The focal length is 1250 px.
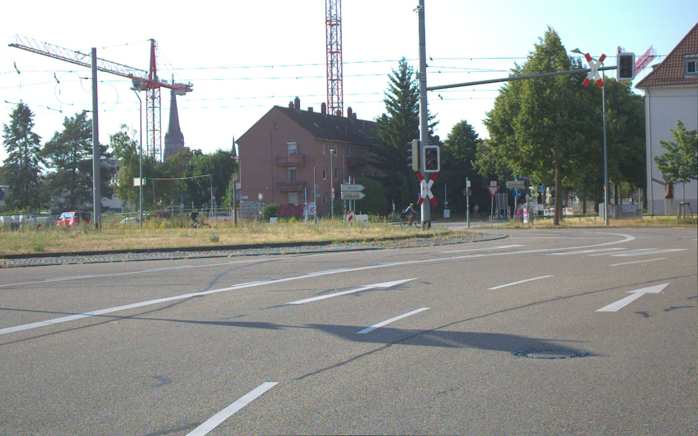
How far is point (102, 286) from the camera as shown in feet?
68.7

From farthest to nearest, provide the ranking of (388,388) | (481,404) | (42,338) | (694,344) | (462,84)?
(462,84), (42,338), (694,344), (388,388), (481,404)

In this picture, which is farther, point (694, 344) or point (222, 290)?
point (222, 290)

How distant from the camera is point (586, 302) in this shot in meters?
17.5

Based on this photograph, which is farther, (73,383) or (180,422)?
(73,383)

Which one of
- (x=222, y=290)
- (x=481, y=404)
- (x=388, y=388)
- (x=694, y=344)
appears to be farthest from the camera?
(x=222, y=290)

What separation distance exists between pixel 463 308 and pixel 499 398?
24.1 feet

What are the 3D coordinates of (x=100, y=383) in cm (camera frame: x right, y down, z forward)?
(-205, 140, 1036)

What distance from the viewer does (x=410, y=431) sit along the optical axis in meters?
8.11

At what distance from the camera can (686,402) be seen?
9.20 meters

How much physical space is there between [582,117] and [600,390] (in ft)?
221

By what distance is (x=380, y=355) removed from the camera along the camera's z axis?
39.3 feet

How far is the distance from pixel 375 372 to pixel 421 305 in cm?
653

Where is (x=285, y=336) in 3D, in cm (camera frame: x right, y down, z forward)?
(-67, 134, 1369)

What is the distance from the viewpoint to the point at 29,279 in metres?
22.7

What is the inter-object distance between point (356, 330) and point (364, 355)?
7.62ft

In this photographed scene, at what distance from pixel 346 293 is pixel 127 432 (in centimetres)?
1123

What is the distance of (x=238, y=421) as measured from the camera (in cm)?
854

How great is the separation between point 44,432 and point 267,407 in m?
1.67

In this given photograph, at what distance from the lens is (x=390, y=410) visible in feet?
29.2

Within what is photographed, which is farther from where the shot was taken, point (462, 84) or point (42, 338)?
point (462, 84)

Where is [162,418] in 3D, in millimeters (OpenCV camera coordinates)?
(-1265, 1395, 8553)

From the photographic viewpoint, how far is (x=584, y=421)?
8.51 meters
